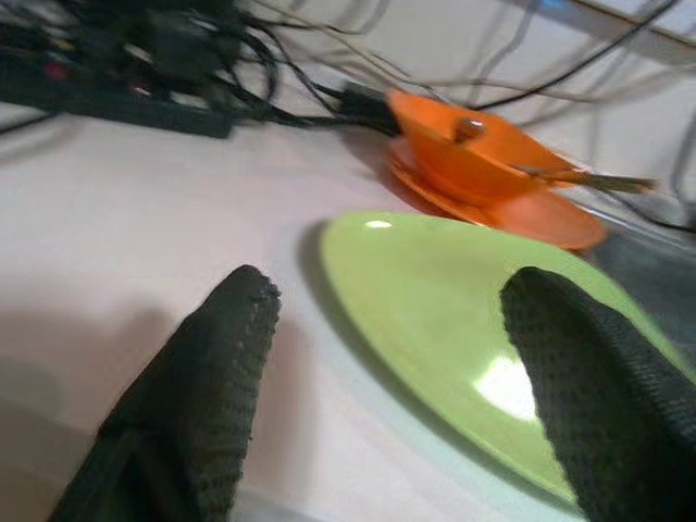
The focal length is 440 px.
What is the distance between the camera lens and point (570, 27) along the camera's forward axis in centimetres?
50.3

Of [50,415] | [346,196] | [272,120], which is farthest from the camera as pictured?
[272,120]

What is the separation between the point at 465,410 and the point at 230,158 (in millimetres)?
253

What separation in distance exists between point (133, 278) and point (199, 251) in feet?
0.127

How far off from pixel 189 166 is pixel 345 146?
0.580 ft

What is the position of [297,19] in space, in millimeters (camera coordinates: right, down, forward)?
(-67, -300, 541)

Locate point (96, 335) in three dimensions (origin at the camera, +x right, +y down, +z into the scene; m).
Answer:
(-0.097, 0.029, 0.165)

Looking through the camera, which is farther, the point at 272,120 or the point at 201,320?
the point at 272,120

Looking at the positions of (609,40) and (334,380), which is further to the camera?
(609,40)

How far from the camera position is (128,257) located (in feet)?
0.672

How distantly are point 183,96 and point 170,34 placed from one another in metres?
0.046

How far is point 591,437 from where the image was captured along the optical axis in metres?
0.069

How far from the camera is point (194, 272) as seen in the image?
212mm

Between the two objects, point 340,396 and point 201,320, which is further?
point 340,396

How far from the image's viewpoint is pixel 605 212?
0.546m

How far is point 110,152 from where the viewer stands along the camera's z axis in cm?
28.2

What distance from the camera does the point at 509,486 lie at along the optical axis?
6.61 inches

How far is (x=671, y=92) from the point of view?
0.533 metres

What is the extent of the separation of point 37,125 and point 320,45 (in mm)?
372

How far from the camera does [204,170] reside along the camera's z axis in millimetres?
306

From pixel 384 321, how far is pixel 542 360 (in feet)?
0.405

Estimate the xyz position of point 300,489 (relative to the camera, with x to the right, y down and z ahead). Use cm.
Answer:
(-1.7, 7.7, 14.5)

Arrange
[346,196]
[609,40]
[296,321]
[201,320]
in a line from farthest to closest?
[609,40] → [346,196] → [296,321] → [201,320]
